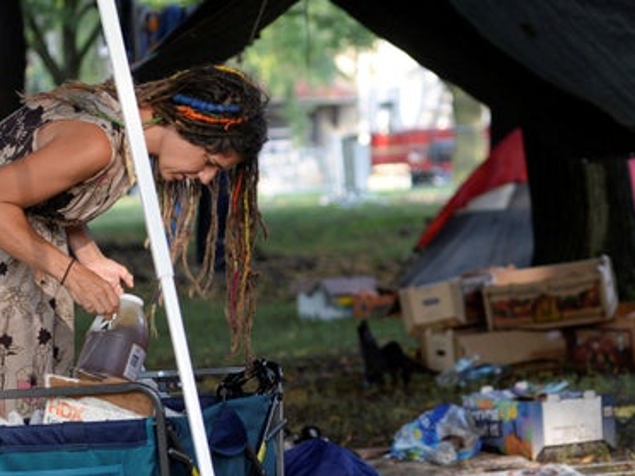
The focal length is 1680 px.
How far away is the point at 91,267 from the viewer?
4602mm

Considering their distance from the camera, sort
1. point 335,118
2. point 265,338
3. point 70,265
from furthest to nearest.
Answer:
point 335,118, point 265,338, point 70,265

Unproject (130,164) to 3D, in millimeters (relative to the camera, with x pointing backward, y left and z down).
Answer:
(-4445, 489, -192)

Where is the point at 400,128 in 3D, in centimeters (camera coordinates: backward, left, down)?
(-5949, -293, -386)

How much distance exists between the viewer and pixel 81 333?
42.0 ft

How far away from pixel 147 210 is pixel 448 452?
3.45m

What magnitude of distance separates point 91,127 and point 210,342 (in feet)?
25.5

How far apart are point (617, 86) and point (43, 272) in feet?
12.5

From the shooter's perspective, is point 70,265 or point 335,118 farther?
point 335,118

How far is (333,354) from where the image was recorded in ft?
36.4

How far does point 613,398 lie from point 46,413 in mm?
4149

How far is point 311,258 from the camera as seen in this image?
1929 cm

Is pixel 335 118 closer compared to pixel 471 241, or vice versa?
pixel 471 241

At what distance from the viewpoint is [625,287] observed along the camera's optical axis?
1140 centimetres

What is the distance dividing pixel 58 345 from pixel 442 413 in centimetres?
300

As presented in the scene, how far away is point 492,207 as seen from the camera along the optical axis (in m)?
13.6

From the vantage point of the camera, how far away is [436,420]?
7348 millimetres

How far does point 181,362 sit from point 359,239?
18193 mm

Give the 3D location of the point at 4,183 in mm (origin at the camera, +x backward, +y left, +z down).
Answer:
(-4275, 785, -136)

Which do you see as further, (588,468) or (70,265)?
(588,468)

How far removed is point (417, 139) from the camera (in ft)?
163

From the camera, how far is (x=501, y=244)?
13.3 metres

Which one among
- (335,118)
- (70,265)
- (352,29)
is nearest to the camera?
(70,265)
